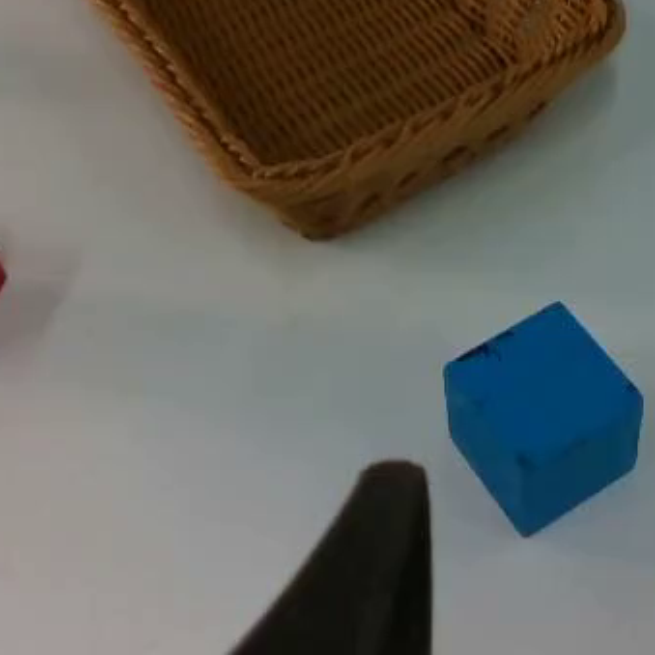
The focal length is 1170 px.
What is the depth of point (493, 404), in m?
0.394
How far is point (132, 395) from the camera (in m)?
0.460
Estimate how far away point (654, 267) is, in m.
0.490
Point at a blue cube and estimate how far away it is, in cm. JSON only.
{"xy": [541, 414], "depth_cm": 39.1}
